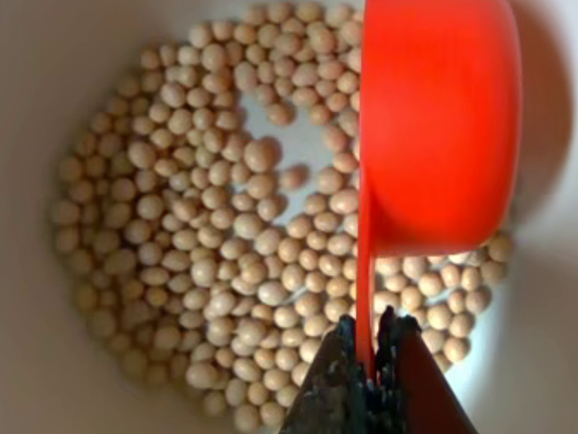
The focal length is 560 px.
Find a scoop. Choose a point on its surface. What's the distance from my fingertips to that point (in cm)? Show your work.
Where the fingertips would meet: at (354, 376), depth ≈ 9.5 cm
Scoop: at (439, 54), depth ≈ 10.4 cm
Ahead = object depth − fingertip depth = 10.4 − 9.5 = 0.9 cm
Right of the fingertips ≈ 1.6 cm
Down from the fingertips ≈ -5.7 cm
Distance = √(ahead² + right² + down²) = √(0.9² + 1.6² + (-5.7)²) = 6.0 cm
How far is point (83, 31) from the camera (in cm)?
13.2
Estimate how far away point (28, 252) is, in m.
0.136
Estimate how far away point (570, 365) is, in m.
0.134
